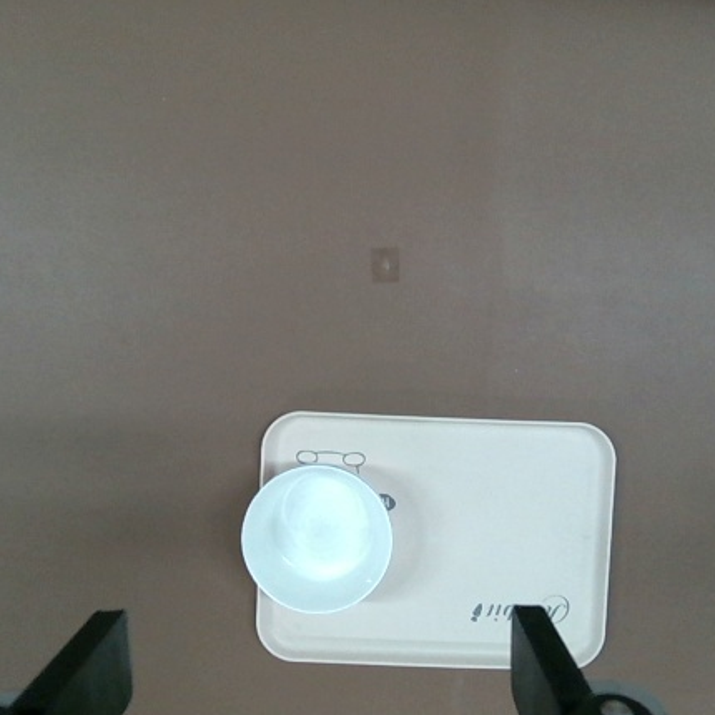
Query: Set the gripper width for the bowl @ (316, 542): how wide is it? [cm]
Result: 12.2
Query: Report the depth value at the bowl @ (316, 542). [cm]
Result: 54.9
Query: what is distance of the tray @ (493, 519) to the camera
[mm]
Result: 566
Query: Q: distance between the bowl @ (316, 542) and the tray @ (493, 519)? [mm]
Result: 155
